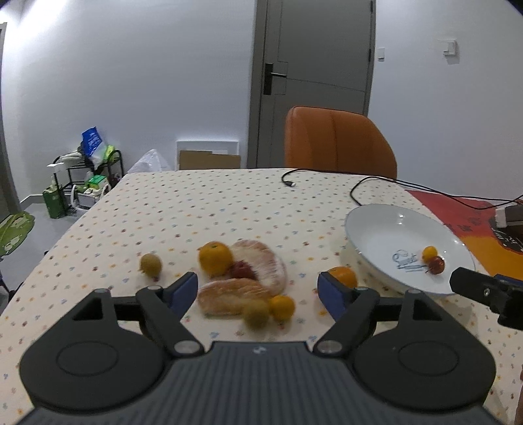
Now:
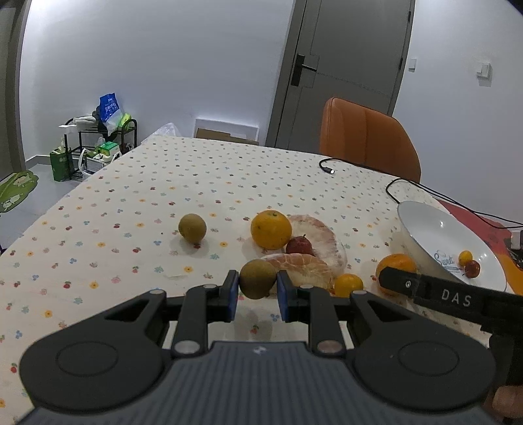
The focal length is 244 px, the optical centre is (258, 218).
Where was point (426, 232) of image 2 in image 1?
[386, 233]
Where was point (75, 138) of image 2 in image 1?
[64, 176]
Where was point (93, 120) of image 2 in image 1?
[79, 156]
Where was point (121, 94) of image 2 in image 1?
[102, 126]
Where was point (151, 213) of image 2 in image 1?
[122, 254]
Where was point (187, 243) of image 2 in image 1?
[148, 278]
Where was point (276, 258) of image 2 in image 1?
[214, 285]
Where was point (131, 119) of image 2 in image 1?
[115, 150]
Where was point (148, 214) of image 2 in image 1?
[119, 255]
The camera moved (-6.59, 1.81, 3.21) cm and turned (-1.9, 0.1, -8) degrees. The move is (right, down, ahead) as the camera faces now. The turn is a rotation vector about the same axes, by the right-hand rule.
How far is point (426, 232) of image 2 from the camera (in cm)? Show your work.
In image 1: (386, 233)
Lens distortion: too large to triangulate
Depth by eye ~ 31.2 cm
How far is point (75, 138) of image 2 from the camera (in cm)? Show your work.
In image 1: (64, 176)
Lens distortion: too large to triangulate
Depth by eye ~ 152.8 cm
